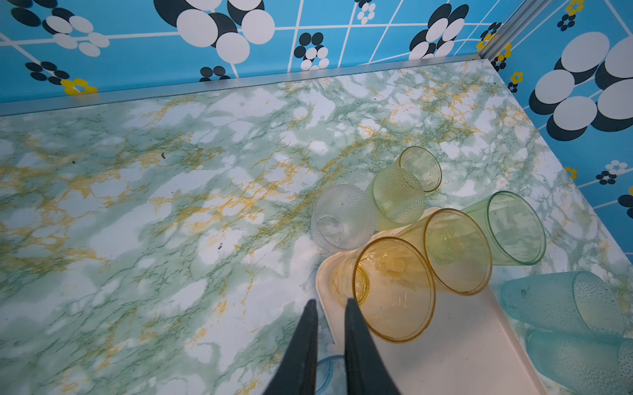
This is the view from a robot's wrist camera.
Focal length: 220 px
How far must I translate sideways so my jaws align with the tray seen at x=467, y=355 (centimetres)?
21.3 cm to the right, more or less.
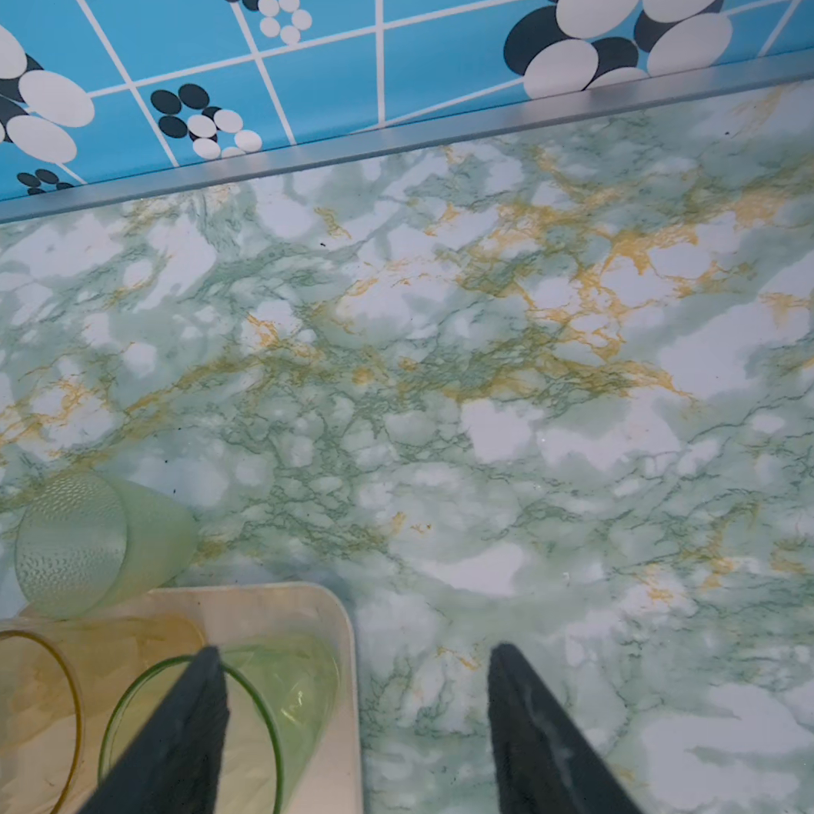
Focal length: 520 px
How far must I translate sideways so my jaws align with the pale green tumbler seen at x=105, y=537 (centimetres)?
13.5 cm to the left, more or less.
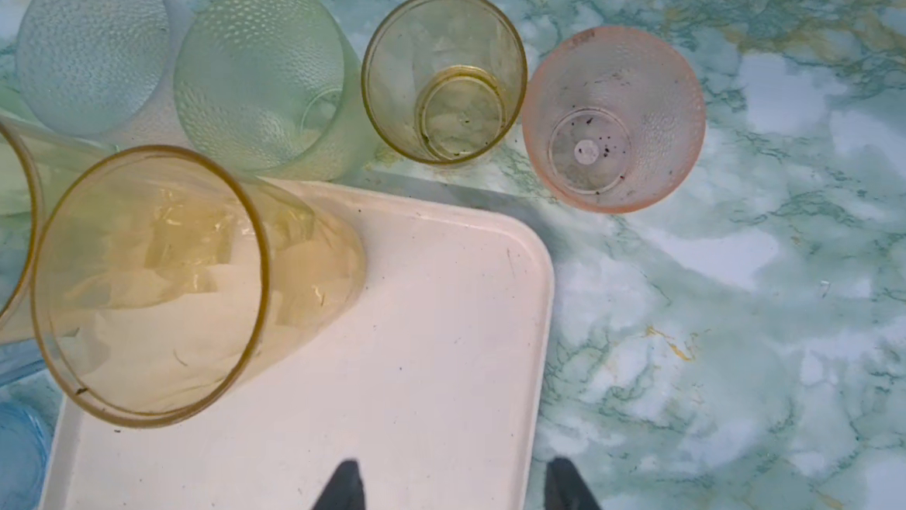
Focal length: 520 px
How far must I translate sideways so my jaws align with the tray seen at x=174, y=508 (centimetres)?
15.5 cm to the left, more or less.
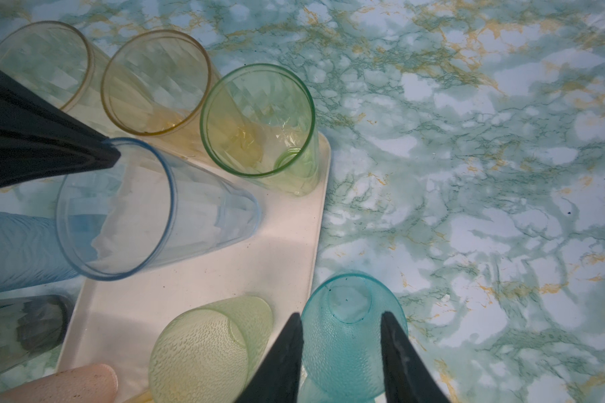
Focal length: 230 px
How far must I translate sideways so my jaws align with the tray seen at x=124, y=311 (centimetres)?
25.5 cm to the left, more or less.
